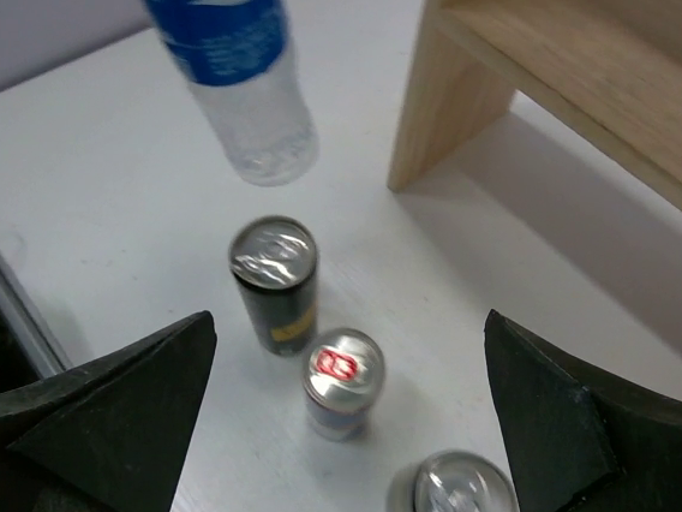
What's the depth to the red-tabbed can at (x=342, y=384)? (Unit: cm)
approximately 27.8 centimeters

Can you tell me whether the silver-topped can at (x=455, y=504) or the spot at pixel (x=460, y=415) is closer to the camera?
the silver-topped can at (x=455, y=504)

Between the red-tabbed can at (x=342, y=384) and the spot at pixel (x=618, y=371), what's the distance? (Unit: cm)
approximately 29.8 centimeters

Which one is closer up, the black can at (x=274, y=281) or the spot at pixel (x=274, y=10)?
the spot at pixel (x=274, y=10)

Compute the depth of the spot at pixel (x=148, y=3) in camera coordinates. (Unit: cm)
approximately 21.4 centimeters

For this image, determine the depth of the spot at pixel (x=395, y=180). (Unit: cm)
approximately 49.3 centimeters

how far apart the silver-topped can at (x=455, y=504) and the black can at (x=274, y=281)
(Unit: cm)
approximately 16.1 centimeters

